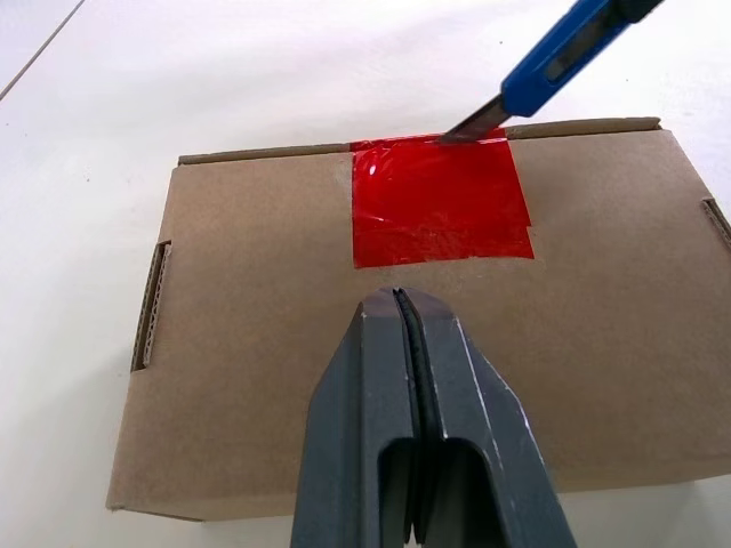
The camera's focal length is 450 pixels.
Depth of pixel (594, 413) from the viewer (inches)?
about 3.7 in
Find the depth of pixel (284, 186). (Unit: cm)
about 13.6 cm
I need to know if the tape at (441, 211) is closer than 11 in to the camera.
yes
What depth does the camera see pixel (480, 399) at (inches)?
about 2.5 in
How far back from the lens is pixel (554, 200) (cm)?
about 12.8 cm
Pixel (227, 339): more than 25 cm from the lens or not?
no
